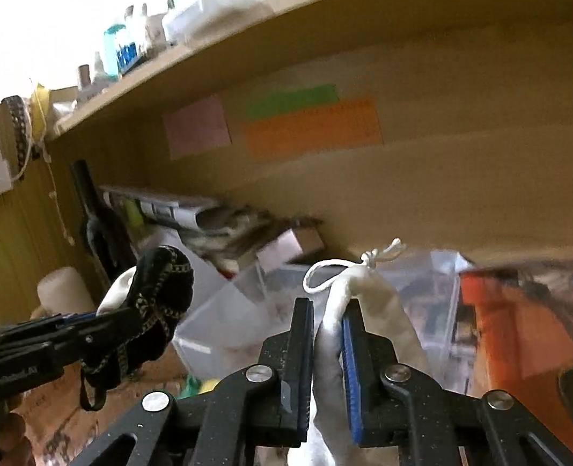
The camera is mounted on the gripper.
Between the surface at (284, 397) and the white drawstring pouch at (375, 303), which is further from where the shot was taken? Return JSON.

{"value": "white drawstring pouch at (375, 303)"}

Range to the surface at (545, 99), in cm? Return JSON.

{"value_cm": 27.5}

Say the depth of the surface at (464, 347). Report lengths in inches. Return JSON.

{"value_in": 11.6}

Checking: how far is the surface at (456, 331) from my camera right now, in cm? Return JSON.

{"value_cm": 32.1}

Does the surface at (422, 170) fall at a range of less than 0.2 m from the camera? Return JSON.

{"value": false}

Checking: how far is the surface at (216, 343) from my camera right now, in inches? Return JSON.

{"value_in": 14.0}

